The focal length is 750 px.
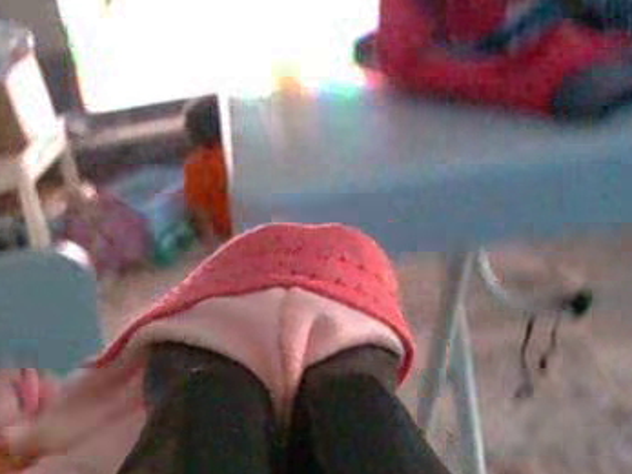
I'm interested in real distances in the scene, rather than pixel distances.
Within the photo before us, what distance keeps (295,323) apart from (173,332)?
15 millimetres

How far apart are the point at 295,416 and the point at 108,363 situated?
0.112ft

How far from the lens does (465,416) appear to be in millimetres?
827

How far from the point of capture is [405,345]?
9.3 cm

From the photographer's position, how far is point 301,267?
9.4 cm

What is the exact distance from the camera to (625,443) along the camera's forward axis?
117.6 cm

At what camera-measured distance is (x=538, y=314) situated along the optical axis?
0.850m

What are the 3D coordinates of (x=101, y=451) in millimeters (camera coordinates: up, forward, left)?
(-32, 105, 32)

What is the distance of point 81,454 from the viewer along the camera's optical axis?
10.6cm

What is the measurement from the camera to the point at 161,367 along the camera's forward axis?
8.4 cm

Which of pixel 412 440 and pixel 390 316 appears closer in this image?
pixel 412 440

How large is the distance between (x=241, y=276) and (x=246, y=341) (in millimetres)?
12

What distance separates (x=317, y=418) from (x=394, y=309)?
1.03 inches

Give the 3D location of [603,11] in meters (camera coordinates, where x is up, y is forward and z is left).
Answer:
(0.144, 0.521, -0.184)

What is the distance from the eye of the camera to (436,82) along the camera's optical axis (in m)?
0.453
